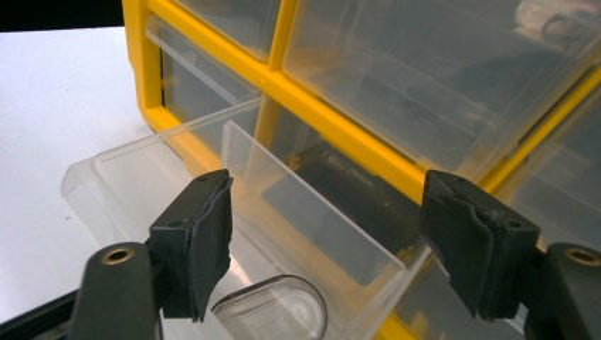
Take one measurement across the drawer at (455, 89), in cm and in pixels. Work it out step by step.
True size ≈ 10.3 cm
Endpoints: (309, 89), (566, 89)
Apparent size = 566 − 309 = 257 px
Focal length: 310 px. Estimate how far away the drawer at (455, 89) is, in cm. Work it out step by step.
Depth = focal length × true size / apparent size = 310 × 10.3 / 257 = 12.4 cm
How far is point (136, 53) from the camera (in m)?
0.242
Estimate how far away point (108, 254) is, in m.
0.063
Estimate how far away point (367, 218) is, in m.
0.169
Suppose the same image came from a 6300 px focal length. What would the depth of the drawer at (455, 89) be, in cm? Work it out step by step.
Depth = focal length × true size / apparent size = 6300 × 10.3 / 257 = 252.5 cm
